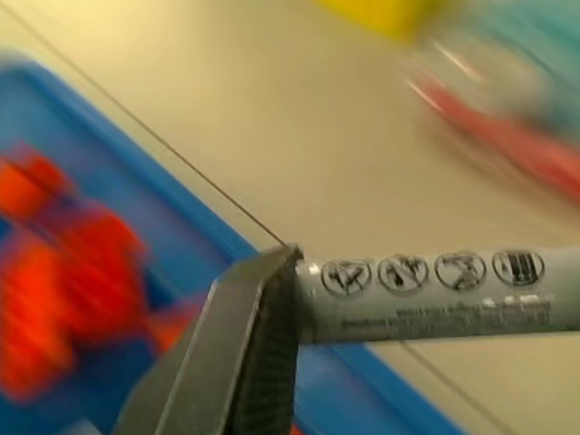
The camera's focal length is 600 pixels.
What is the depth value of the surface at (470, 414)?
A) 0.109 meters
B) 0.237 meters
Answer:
B
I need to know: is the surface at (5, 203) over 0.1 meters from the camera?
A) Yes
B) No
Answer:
A
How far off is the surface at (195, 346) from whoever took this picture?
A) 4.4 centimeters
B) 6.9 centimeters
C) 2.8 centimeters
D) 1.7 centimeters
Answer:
B
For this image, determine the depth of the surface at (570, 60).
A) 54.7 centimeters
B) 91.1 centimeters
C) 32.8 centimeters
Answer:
C
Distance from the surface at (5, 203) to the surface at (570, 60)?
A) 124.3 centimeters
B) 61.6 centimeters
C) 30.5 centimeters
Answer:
C
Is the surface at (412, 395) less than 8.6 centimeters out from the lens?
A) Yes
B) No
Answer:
B
